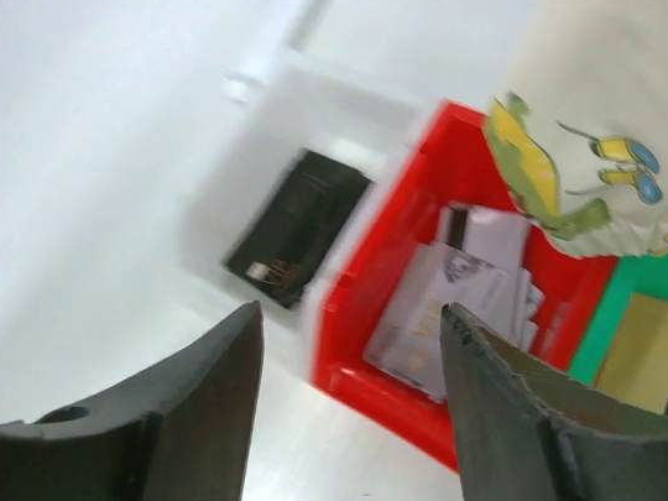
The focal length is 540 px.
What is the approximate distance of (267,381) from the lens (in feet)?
1.170

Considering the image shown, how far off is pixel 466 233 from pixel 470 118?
0.078 m

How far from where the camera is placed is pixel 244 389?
12.3 cm

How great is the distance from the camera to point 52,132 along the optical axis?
50.2 cm

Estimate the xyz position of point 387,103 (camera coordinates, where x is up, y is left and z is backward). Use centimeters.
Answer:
(9.2, -3.4, -33.3)

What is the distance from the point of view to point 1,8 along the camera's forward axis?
1.959ft

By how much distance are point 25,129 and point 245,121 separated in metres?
0.289

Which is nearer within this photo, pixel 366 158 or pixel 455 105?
pixel 455 105

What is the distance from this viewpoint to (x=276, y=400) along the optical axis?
35.0 centimetres

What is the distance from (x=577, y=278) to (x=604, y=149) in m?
0.133

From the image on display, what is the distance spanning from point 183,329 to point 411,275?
16.9cm

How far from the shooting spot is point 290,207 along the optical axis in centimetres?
38.9

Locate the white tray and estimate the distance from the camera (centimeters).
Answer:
(243, 152), 35.6 centimeters

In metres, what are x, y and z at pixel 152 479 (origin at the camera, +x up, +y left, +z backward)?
(-0.030, 0.024, -0.071)

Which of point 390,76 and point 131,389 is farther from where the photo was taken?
point 390,76

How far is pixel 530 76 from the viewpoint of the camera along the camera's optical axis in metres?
0.157

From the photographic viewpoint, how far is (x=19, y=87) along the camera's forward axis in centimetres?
53.9

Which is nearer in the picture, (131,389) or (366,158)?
(131,389)
